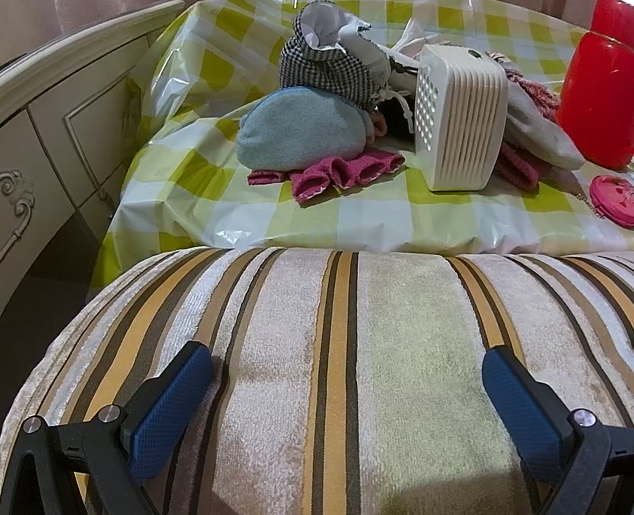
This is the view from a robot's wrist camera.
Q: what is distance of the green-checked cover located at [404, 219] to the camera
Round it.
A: About 25 centimeters.
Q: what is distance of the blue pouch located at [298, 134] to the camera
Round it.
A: About 27 centimeters.
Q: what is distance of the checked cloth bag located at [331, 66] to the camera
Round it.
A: About 24 centimeters.
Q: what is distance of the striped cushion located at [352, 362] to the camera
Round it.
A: About 11 centimeters.
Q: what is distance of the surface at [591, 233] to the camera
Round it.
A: About 22 centimeters.
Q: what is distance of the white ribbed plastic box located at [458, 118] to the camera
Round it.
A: About 21 centimeters.
